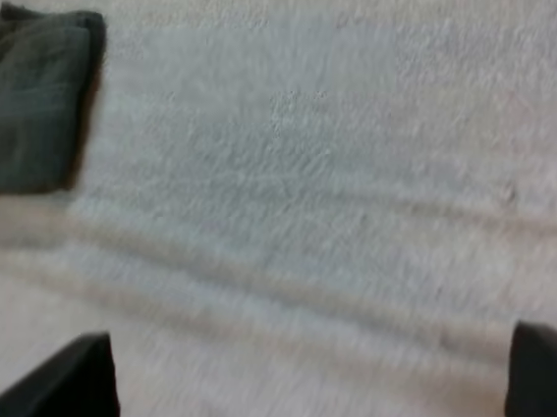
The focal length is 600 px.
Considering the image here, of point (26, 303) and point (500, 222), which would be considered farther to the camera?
point (26, 303)

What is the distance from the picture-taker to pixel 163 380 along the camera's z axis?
385 mm

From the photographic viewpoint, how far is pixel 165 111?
455 mm

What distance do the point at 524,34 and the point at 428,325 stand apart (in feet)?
0.549

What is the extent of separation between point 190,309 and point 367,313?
123mm

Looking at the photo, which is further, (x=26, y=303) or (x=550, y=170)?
(x=26, y=303)

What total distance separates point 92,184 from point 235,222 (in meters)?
0.144

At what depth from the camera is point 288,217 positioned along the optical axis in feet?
1.215

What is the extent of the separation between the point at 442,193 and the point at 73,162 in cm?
30.3

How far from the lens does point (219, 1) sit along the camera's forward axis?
1.510ft

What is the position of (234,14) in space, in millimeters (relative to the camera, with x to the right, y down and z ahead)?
(-33, -145, 448)

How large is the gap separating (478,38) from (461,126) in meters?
0.054

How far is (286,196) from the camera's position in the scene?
376 millimetres

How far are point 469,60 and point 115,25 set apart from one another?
304mm

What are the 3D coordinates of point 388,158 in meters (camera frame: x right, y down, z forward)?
(0.064, -0.029, 0.348)

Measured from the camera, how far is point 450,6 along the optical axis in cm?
36.0

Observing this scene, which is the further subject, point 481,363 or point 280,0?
point 280,0

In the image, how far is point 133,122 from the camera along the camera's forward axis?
18.49 inches

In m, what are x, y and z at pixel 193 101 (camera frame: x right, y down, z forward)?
(-0.063, -0.079, 0.444)

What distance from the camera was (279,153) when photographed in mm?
389

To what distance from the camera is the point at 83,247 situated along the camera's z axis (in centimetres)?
45.6
